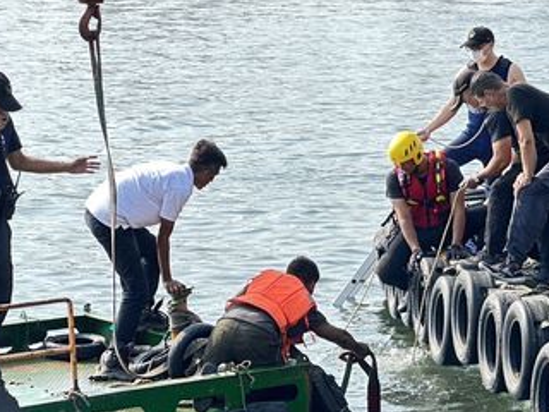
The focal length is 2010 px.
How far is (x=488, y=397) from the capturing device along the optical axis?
1524 cm

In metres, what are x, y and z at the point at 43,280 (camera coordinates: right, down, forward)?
(-2.46, 0.80, 21.51)

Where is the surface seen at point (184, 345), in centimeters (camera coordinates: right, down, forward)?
(-59, 92, 1322)

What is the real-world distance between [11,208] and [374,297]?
7.20 meters

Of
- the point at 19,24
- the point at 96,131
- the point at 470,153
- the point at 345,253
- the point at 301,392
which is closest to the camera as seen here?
the point at 301,392

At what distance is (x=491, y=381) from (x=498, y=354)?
0.29 m

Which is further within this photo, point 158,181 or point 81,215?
point 81,215

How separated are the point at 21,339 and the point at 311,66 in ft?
82.0

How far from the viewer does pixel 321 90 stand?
36.2 m

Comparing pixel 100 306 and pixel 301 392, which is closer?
pixel 301 392

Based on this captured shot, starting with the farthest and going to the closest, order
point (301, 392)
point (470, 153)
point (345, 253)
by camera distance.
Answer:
point (345, 253) → point (470, 153) → point (301, 392)

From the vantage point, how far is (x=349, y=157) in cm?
2951

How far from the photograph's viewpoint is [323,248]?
23070 millimetres

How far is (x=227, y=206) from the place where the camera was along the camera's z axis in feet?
84.8

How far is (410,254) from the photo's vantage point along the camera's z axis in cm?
1693

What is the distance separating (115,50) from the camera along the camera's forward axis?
41500 mm

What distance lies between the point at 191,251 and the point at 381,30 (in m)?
22.2

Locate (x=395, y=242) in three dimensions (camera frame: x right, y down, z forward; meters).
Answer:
(1.02, 0.31, 16.94)

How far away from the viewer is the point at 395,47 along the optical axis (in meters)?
41.8

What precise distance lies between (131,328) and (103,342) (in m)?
0.70

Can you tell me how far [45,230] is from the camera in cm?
2442

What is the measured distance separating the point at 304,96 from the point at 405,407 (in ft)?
67.2

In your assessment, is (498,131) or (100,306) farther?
(100,306)
